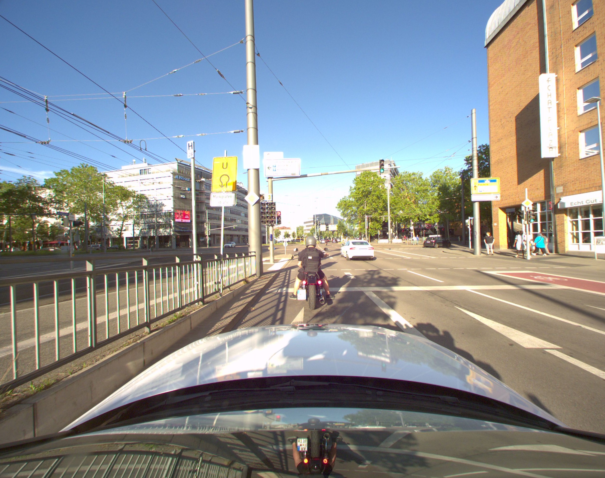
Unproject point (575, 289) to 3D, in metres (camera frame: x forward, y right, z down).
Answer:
(6.30, 7.49, 1.44)

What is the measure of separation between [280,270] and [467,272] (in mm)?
8323

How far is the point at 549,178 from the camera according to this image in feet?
54.1

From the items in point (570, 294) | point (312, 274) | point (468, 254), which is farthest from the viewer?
point (468, 254)

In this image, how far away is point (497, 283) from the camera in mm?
7380

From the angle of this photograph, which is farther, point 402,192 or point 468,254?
point 402,192

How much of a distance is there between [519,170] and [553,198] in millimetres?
3893

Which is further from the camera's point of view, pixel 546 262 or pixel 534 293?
pixel 546 262

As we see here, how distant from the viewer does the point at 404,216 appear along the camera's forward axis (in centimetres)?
6025

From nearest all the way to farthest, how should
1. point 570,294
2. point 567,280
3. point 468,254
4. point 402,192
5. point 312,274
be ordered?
point 312,274 < point 570,294 < point 567,280 < point 468,254 < point 402,192

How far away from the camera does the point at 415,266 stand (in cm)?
1202

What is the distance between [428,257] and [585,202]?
9.30 meters

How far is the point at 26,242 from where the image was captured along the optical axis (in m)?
75.4

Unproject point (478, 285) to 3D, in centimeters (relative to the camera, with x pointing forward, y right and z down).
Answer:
(707, 536, 147)

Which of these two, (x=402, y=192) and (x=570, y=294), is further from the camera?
(x=402, y=192)

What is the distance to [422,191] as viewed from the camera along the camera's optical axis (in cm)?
5880

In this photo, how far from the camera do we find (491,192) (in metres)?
17.9

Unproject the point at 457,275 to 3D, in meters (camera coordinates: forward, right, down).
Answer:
(8.90, 5.92, 1.48)

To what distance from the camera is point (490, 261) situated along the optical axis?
13.7 meters

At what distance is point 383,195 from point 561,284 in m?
55.8

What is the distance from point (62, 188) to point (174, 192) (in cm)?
2251

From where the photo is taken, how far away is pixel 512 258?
49.4ft

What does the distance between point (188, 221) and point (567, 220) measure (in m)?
74.0
